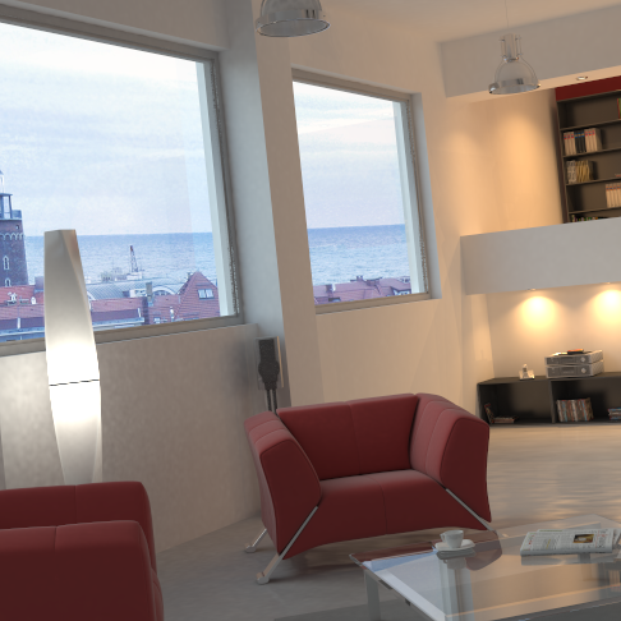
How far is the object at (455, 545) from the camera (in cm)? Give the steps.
Edge pixels: (433, 546), (474, 546)
Physical size ≈ 16.3 cm
Size in the image = 474 - 433 = 41 px
Focal length ≈ 1130 px
Distance = focal length × physical size / size in the image = 1130 × 16.3 / 41 = 449.2 cm
